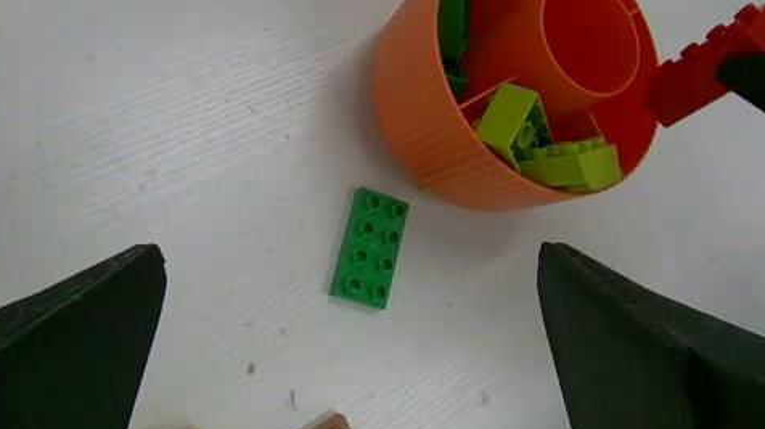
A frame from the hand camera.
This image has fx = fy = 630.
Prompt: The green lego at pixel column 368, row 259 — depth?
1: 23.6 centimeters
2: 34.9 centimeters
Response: 2

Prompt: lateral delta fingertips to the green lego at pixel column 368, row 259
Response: right by 0.5 centimeters

